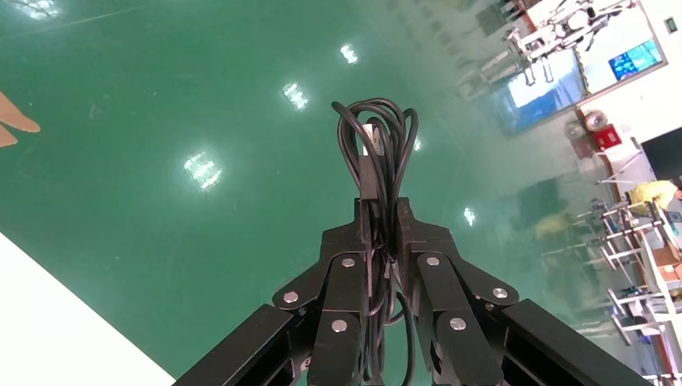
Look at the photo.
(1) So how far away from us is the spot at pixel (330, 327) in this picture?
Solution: 8.9 cm or so.
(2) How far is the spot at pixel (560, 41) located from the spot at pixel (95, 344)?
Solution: Somewhere around 494.4 cm.
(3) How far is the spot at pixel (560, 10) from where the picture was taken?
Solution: About 411.5 cm.
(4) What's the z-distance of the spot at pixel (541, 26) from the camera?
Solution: 420.3 cm from the camera.
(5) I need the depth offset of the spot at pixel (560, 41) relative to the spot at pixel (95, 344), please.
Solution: Roughly 378.0 cm.
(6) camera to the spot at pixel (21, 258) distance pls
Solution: Close to 42.4 cm.
